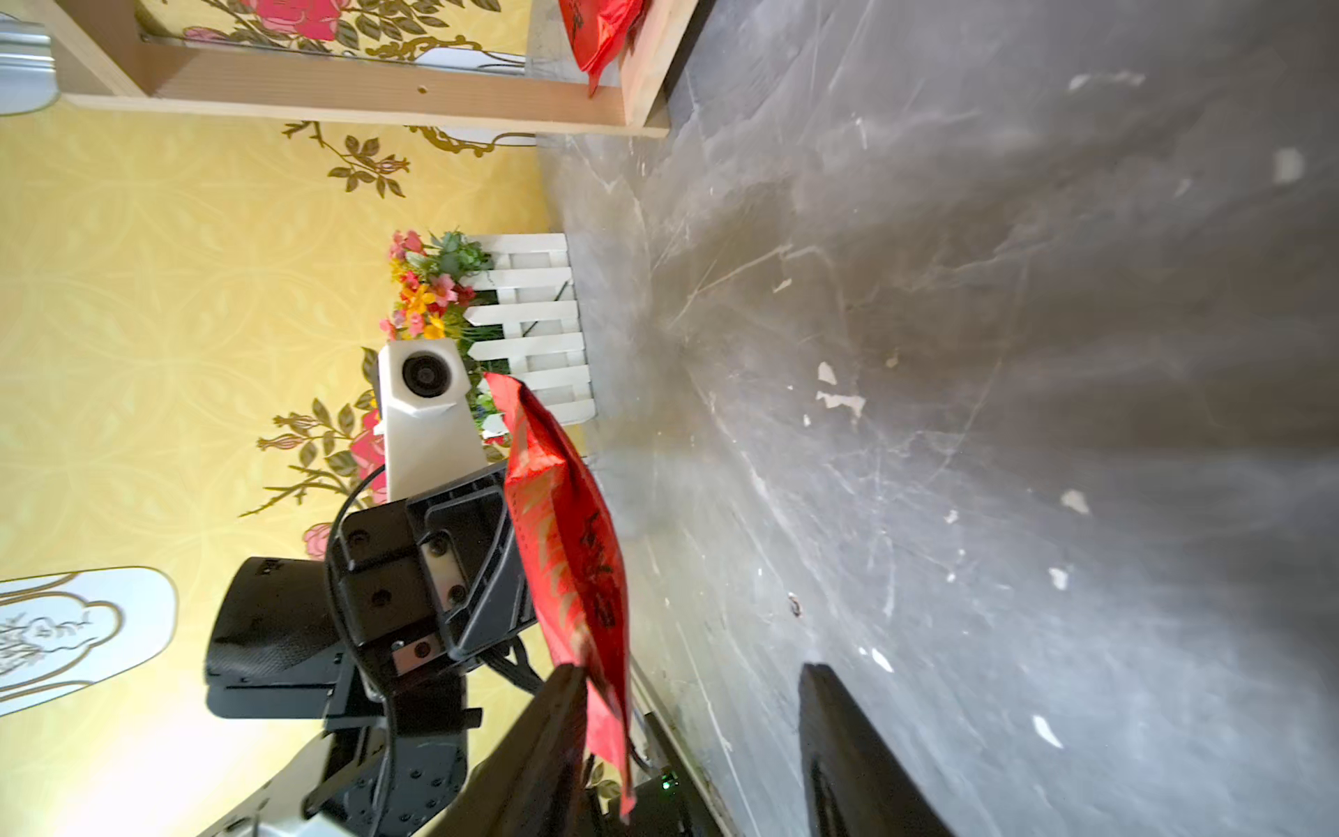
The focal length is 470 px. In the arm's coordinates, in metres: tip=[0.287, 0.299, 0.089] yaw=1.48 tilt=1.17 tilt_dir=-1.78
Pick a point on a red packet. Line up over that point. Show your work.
Red packet: at (597, 643)
Going straight down, the gripper lands at: (978, 577)
Gap right in the image ≈ -0.014 m
Gap up in the image ≈ 0.005 m (measured parallel to the ground, though from here the point appears below the landing spot)
Image right, in the arm's axes = (cos(yaw), sin(yaw)) = (cos(1.48), sin(1.48)) = (0.091, 0.996)
Image up, in the arm's axes = (-sin(yaw), cos(yaw)) = (-0.996, 0.091)
Move = gap right · image right + gap up · image up = -0.014 · (0.091, 0.996) + 0.005 · (-0.996, 0.091) = (-0.006, -0.013) m
Goal = tip + move = (0.287, 0.299) + (-0.006, -0.013) = (0.281, 0.286) m
Distance to move = √((-0.006)² + (-0.013)²) = 0.014 m
Already lined up (within 0.02 m)? 0.014 < 0.02, so yes
